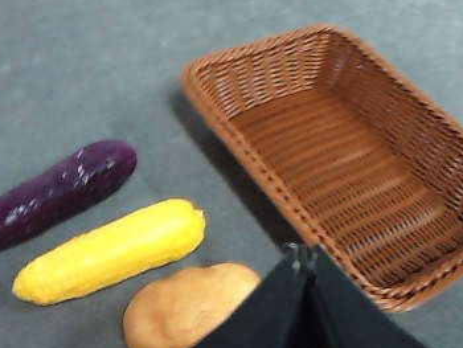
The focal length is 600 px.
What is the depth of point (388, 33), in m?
0.742
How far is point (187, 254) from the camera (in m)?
0.460
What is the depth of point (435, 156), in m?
0.546
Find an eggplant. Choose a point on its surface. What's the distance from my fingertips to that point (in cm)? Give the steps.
Where the fingertips would meet: at (306, 265), depth ≈ 13.3 cm
Eggplant: at (37, 203), depth ≈ 44.6 cm
Ahead = object depth - fingertip depth = 44.6 - 13.3 = 31.3 cm
Right of the fingertips ≈ -19.9 cm
Down from the fingertips ≈ 1.7 cm
Straight-line distance = sqrt(ahead^2 + right^2 + down^2) = sqrt(31.3^2 + (-19.9)^2 + 1.7^2) = 37.1 cm
